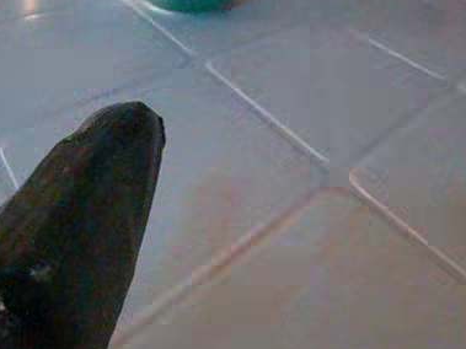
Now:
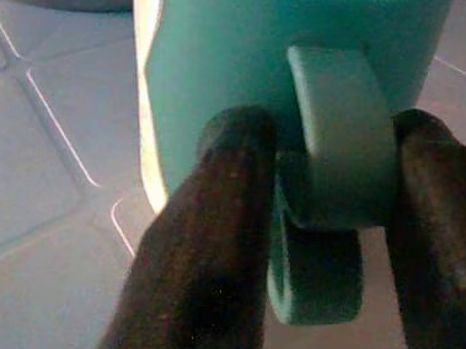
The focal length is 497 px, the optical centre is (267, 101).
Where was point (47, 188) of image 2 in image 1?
out of view
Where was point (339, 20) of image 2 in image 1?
out of view
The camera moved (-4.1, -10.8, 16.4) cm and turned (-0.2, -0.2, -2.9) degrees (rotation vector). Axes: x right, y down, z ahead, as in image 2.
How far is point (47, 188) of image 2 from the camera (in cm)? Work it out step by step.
Match in image 1: out of view, so can't triangulate
Estimated depth ≈ 16.7 cm
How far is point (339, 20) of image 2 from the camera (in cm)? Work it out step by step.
Match in image 1: out of view, so can't triangulate
Estimated depth ≈ 9.4 cm
